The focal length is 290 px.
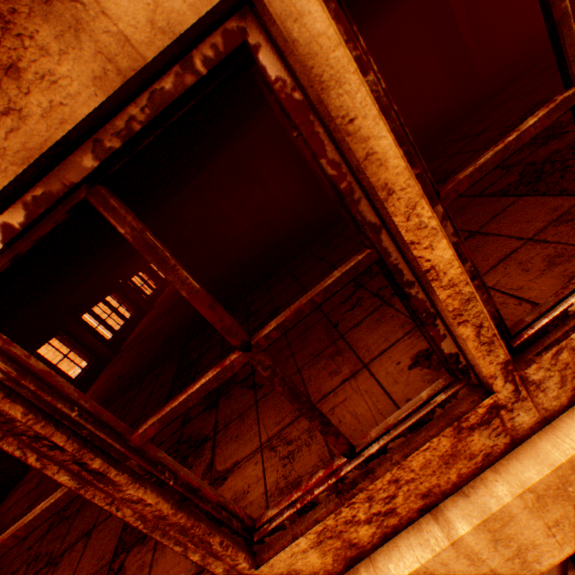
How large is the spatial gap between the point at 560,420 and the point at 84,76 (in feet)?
6.88

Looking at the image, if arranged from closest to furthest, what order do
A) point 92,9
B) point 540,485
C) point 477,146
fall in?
point 92,9 < point 540,485 < point 477,146

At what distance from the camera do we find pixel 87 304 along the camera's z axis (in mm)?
12180

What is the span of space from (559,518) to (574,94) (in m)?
1.76

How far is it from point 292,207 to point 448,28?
19.6 feet

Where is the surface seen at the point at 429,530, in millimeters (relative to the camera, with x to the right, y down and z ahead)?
(629, 1080, 1277)

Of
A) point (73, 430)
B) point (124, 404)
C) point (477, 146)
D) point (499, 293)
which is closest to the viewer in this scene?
point (73, 430)

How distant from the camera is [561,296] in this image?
1209mm

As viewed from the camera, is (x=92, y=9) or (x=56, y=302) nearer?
(x=92, y=9)

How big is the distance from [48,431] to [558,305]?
77.0 inches

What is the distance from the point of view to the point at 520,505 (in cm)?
123

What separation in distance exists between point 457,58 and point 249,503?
10667 millimetres

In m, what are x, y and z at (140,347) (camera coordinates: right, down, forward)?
(-4.77, 1.94, 9.33)

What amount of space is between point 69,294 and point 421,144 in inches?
443

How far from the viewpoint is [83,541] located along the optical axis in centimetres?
301

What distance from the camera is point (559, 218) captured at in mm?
2287

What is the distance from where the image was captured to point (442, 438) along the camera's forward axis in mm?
1211

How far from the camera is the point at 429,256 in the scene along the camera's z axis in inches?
37.6

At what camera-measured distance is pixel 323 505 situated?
125 centimetres

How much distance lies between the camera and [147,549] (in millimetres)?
2346

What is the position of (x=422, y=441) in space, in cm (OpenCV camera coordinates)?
(57, 65, 121)

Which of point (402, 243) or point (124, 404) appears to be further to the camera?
point (124, 404)

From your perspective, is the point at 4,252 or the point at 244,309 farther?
the point at 244,309
